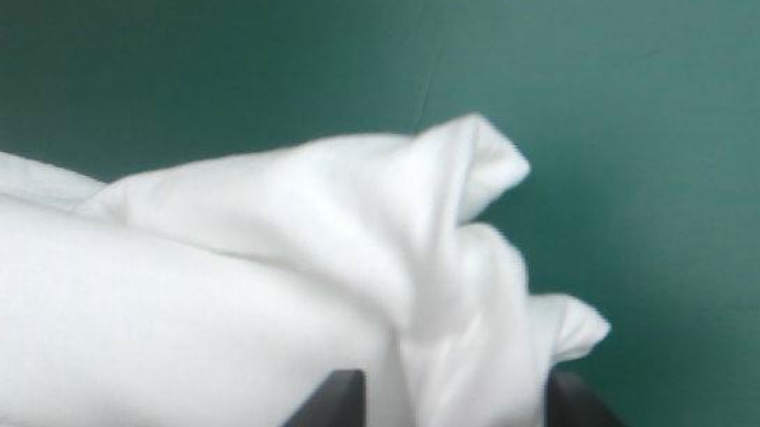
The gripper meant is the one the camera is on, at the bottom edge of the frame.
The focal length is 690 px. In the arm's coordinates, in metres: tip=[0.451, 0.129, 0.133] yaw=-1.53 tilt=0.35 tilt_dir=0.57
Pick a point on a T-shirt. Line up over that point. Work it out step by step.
T-shirt: pixel (452, 384)
Where the gripper would land: (451, 421)
Error right in the image ≈ 0.000 m
Error up in the image ≈ 0.007 m
Image right, in the arm's axes = (cos(yaw), sin(yaw)) = (cos(-1.53), sin(-1.53)) = (0.041, -0.999)
Image up, in the arm's axes = (-sin(yaw), cos(yaw)) = (0.999, 0.041)
Move = error right × image right + error up × image up = 0.000 × (0.041, -0.999) + 0.007 × (0.999, 0.041) = (0.007, 0.000) m
Goal = tip + move = (0.451, 0.129) + (0.007, 0.000) = (0.458, 0.129) m
Length of the move = √(0.007² + 0.000²) = 0.007 m
Lined up before moving (within 0.02 m)? 0.007 < 0.02, so yes
